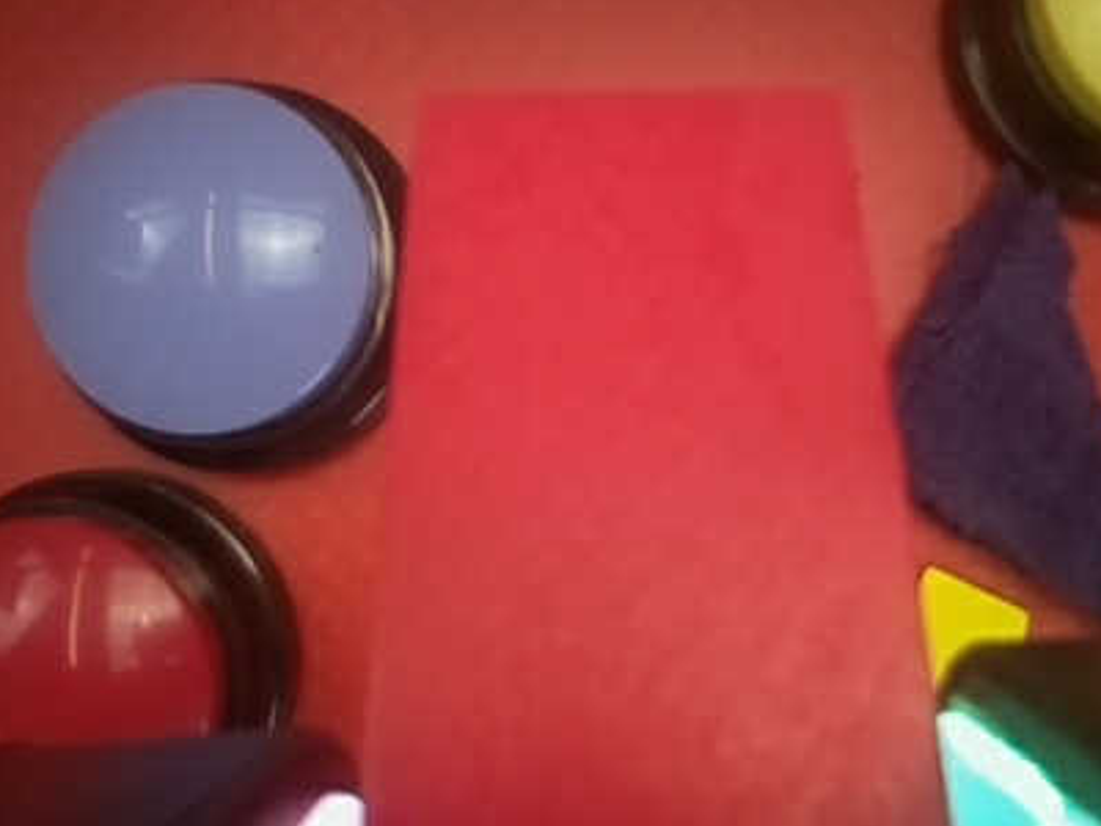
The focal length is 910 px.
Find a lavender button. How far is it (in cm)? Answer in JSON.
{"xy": [207, 257], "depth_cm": 17.6}
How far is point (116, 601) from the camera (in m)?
0.179
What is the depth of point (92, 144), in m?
0.175
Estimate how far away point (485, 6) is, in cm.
21.2
